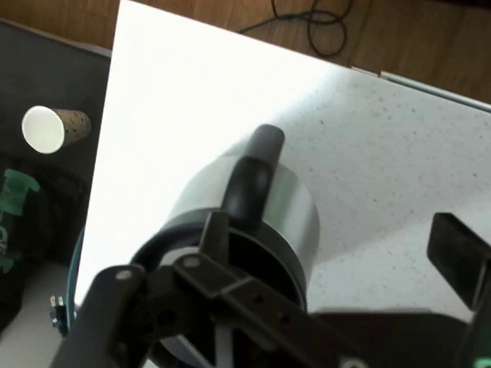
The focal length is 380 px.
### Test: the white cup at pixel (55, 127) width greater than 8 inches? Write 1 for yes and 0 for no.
0

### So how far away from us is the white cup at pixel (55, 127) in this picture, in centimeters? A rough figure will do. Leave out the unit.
72

